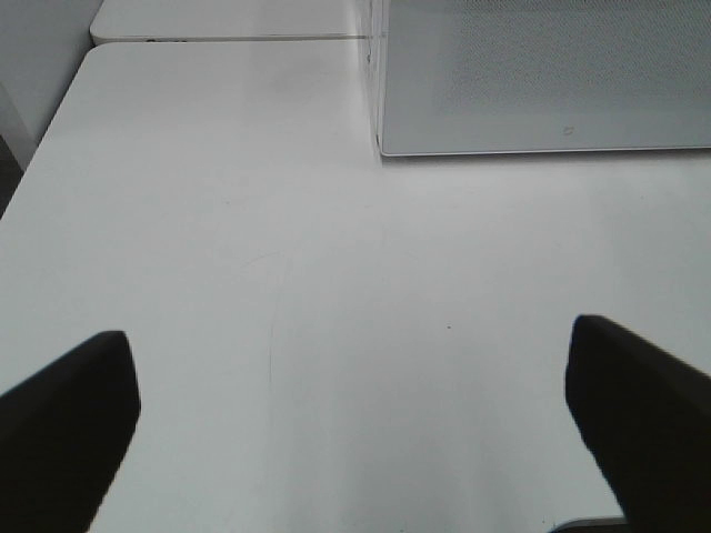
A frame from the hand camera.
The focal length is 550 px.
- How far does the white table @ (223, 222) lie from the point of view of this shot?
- 499 mm.
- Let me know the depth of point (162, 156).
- 558 mm.
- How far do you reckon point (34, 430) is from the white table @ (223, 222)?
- 421 mm.
